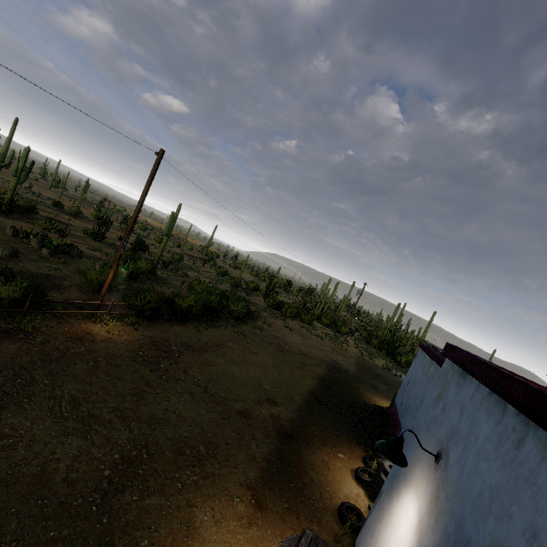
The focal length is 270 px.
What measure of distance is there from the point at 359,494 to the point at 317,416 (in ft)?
11.2

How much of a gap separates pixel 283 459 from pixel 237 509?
235 centimetres

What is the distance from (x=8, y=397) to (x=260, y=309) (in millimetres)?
22637

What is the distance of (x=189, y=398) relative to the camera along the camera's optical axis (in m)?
8.66

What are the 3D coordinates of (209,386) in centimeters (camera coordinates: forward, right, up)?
(982, -229, -407)

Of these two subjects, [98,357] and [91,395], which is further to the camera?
[98,357]

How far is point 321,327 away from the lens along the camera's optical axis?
3531 cm

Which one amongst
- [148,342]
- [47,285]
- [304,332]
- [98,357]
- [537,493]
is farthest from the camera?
[304,332]

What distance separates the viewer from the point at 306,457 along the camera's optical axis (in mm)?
8359

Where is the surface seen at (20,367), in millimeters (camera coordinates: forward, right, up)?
(7129, -6583, -2462)

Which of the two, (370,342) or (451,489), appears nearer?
(451,489)

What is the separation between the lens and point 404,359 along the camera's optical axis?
34031mm

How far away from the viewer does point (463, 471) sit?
3031 mm

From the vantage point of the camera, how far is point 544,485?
2.01 metres

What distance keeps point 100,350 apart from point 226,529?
6.83m

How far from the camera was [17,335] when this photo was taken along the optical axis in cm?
845

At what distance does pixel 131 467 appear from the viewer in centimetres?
567

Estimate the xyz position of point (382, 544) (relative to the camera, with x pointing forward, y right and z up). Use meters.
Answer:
(4.16, 1.66, -4.11)

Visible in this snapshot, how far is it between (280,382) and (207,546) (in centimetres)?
817

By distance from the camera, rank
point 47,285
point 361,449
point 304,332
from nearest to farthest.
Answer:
point 361,449 < point 47,285 < point 304,332

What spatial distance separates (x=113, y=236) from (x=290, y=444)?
44123 mm

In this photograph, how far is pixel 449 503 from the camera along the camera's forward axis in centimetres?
302

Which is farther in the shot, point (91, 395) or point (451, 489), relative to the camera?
point (91, 395)
